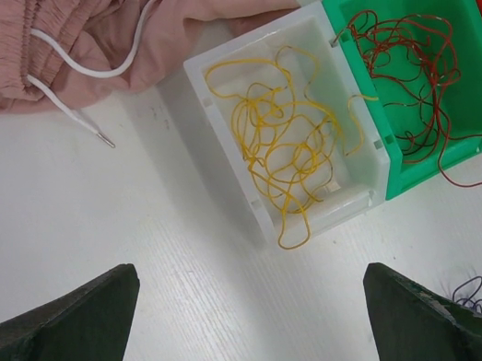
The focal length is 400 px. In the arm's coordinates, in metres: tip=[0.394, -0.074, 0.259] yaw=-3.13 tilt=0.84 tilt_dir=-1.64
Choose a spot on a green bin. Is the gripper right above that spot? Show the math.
Green bin: pixel (477, 98)
Where the gripper would land: (231, 225)
Gap right in the picture ≈ 0.221 m
Gap up in the picture ≈ 0.116 m
Picture right, in the arm's axes = (cos(yaw), sin(yaw)) = (cos(-3.13), sin(-3.13)) = (-1.000, -0.012)
Picture up, in the arm's axes = (-sin(yaw), cos(yaw)) = (0.012, -1.000)
Move = gap right × picture right + gap up × picture up = 0.221 × (-1.000, -0.012) + 0.116 × (0.012, -1.000) = (-0.220, -0.119) m
Target = tip + move = (0.394, -0.074) + (-0.220, -0.119) = (0.174, -0.193) m
Distance to move = √((-0.220)² + (-0.119)²) = 0.250 m
Lined up (within 0.02 m)? 0.250 ≥ 0.02, so no
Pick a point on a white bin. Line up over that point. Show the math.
White bin: pixel (320, 213)
Where the gripper would land: (231, 225)
Gap right in the picture ≈ 0.079 m
Gap up in the picture ≈ 0.013 m
Picture right, in the arm's axes = (cos(yaw), sin(yaw)) = (cos(-3.13), sin(-3.13)) = (-1.000, -0.012)
Picture up, in the arm's axes = (-sin(yaw), cos(yaw)) = (0.012, -1.000)
Move = gap right × picture right + gap up × picture up = 0.079 × (-1.000, -0.012) + 0.013 × (0.012, -1.000) = (-0.079, -0.014) m
Target = tip + move = (0.394, -0.074) + (-0.079, -0.014) = (0.315, -0.088) m
Distance to move = √((-0.079)² + (-0.014)²) = 0.080 m
Lined up before the move (within 0.02 m)? 0.080 ≥ 0.02, so no
